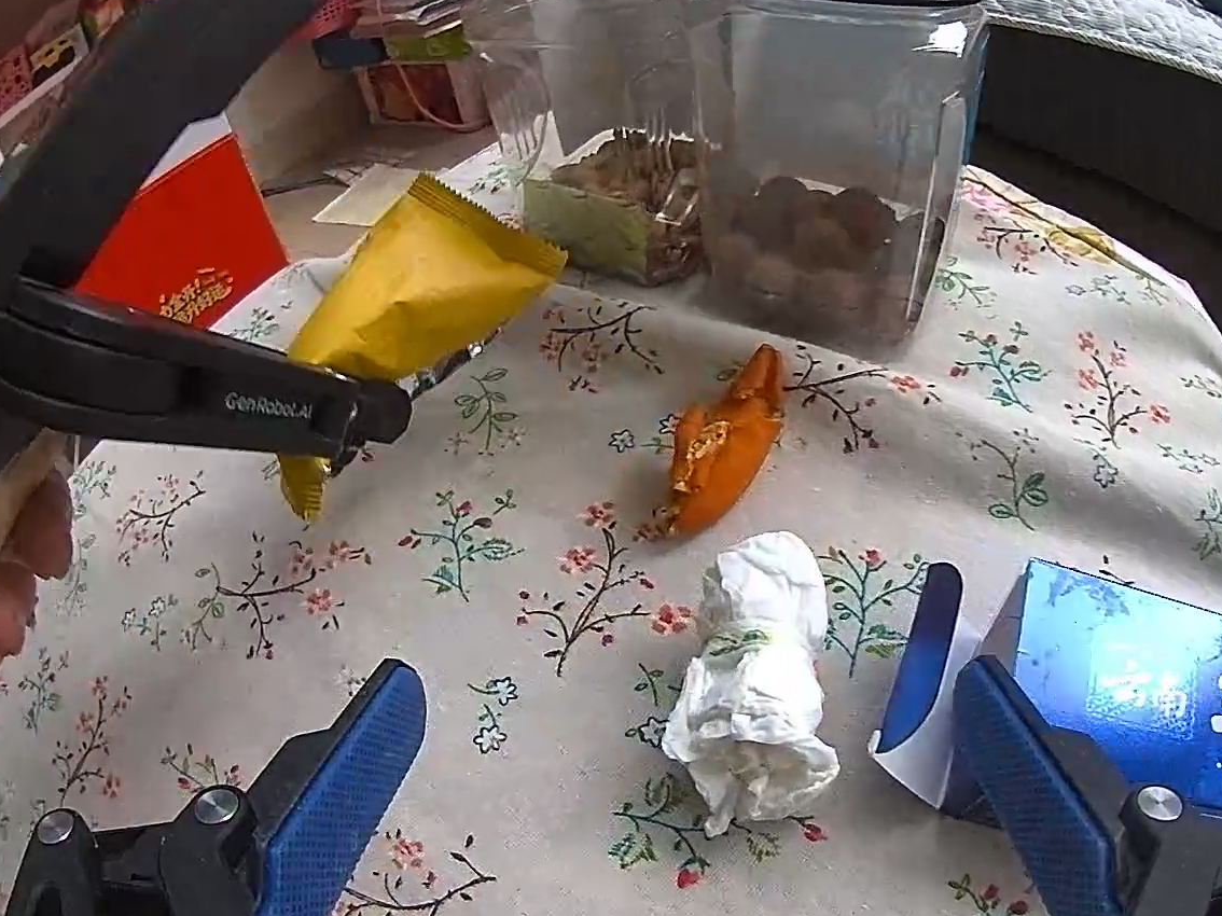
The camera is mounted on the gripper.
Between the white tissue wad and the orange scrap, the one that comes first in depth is the white tissue wad.
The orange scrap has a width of 0.029 meters.
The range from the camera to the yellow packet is 0.189 meters.
